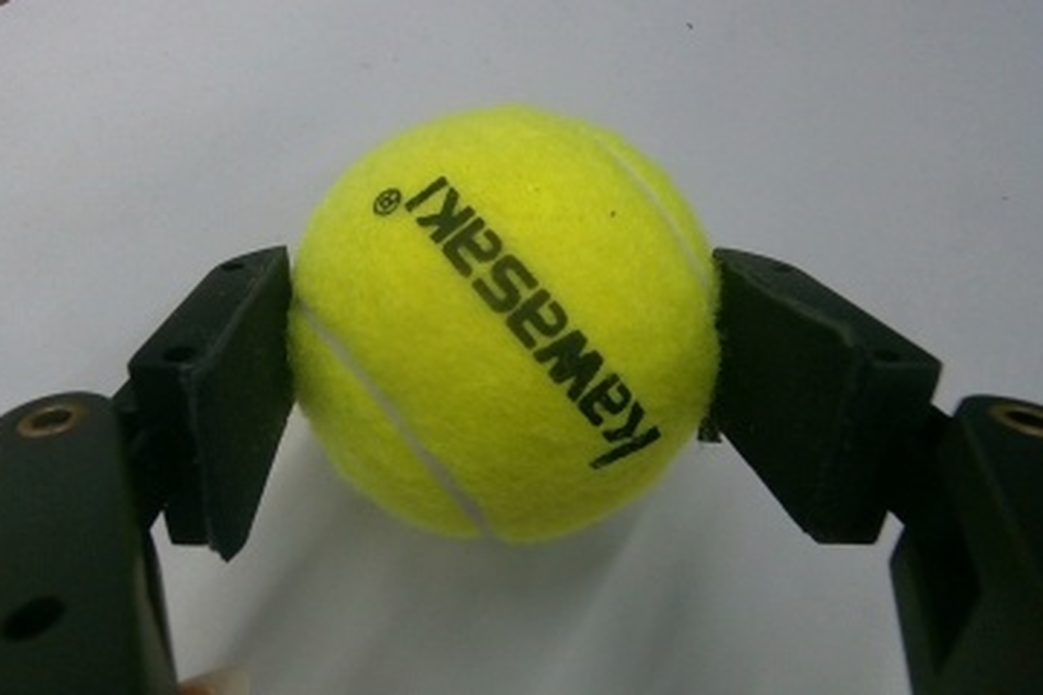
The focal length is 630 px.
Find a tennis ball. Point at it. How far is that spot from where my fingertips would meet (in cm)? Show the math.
Where the fingertips would meet: at (484, 320), depth: about 10.8 cm
Tennis ball: at (502, 340), depth: about 7.8 cm
Forward = object depth - fingertip depth = 7.8 - 10.8 = -3.0 cm
Right of the fingertips: about 0.1 cm
Down from the fingertips: about 0.4 cm
Total distance = sqrt(forward^2 + right^2 + down^2) = sqrt((-3.0)^2 + 0.1^2 + 0.4^2) = 3.0 cm
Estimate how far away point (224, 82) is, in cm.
16.4
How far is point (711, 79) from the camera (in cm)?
18.6
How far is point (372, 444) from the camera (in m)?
0.084
